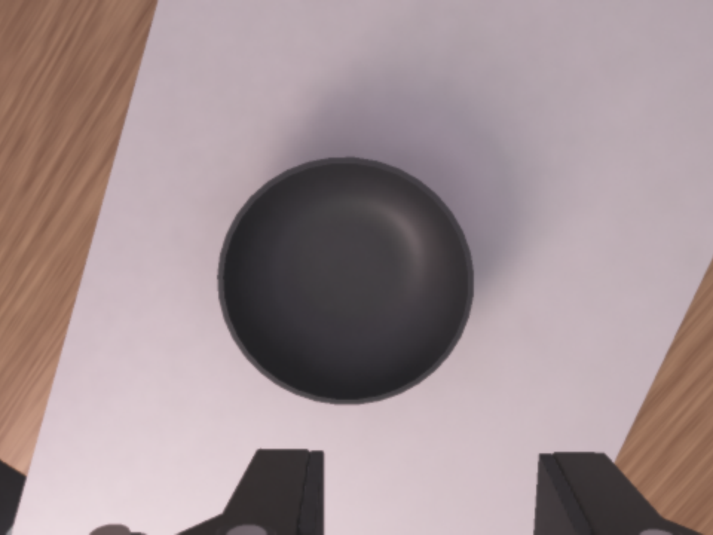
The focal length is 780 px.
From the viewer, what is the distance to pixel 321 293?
16.70 inches

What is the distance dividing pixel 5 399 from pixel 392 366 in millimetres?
227

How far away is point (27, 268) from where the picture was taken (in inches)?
17.03

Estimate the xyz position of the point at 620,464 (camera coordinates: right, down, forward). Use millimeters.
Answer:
(153, 114, 452)

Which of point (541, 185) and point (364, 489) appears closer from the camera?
point (541, 185)

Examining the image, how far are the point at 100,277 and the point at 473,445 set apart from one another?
0.756 feet

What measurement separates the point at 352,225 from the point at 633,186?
0.491ft

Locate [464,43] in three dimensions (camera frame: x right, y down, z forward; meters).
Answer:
(0.055, -0.113, 0.394)

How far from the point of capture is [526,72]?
39.7 cm

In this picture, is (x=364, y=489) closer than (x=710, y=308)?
No

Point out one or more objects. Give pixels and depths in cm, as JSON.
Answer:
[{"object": "bowl", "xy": [345, 281], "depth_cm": 42.2}]

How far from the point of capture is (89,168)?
0.418 meters

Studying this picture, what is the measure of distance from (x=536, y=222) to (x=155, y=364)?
22.6 cm

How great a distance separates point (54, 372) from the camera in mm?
447

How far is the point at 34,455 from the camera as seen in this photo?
457 millimetres

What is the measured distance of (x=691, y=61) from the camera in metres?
0.393

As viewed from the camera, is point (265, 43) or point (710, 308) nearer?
point (265, 43)

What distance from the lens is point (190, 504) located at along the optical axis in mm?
462
